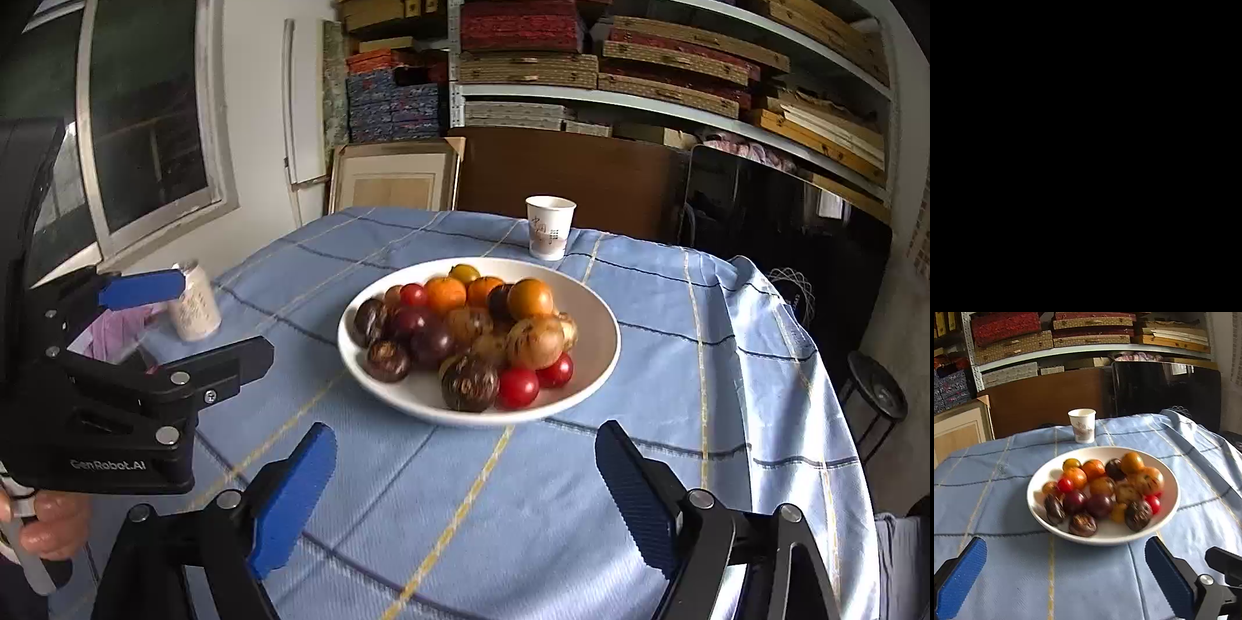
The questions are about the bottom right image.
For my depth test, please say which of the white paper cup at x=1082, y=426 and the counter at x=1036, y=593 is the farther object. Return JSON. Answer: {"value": "white paper cup"}
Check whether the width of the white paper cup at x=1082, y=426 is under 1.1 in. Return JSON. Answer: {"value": false}
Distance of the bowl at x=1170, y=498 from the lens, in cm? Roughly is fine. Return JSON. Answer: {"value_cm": 28}
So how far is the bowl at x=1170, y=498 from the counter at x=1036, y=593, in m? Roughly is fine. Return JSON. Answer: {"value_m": 0.24}
